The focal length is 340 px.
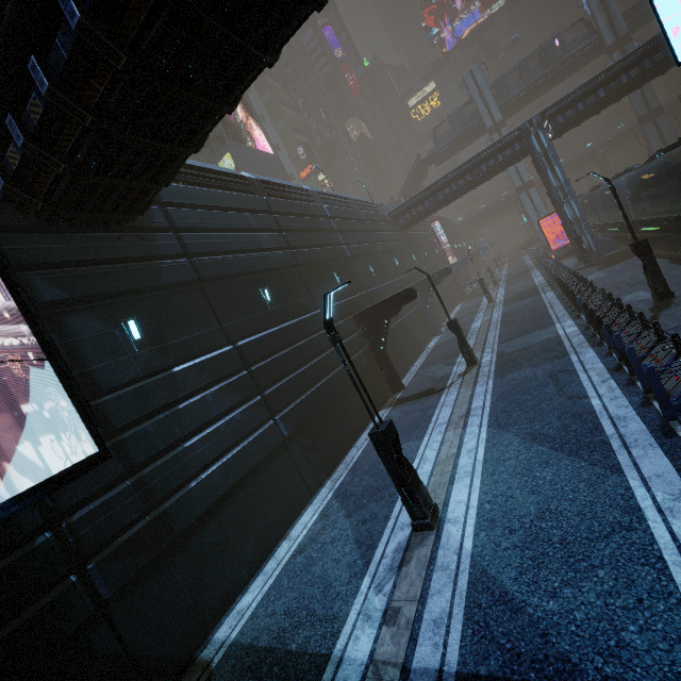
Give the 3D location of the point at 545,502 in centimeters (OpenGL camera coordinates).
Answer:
(402, -318, -668)

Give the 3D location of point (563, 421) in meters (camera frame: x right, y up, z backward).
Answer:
(5.82, -2.13, -8.89)

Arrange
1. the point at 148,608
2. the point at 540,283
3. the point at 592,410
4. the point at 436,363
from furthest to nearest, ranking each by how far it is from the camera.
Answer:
the point at 540,283, the point at 436,363, the point at 592,410, the point at 148,608

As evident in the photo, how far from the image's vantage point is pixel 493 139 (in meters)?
47.2

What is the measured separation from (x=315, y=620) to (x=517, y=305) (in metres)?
24.1

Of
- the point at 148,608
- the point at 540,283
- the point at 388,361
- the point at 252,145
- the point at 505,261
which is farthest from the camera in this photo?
the point at 505,261

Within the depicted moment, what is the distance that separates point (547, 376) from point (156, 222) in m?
13.9

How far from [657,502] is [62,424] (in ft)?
35.9

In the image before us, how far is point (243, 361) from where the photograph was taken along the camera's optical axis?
11.5 metres

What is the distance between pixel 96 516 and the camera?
6.79 metres

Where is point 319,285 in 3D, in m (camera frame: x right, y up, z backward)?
(-1.07, 2.83, -17.61)

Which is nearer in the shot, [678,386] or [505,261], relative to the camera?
[678,386]

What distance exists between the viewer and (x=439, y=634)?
526 centimetres

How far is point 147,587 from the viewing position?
7176 mm

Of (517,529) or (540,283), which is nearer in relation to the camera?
(517,529)

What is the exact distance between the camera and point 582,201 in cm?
3472

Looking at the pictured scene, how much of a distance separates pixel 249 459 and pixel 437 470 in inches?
215

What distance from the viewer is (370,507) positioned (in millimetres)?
9508

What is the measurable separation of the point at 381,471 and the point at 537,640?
671cm

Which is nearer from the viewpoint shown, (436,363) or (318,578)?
(318,578)

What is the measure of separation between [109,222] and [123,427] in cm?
540

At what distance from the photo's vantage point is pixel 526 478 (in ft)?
24.9

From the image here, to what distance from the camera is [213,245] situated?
12.3 metres
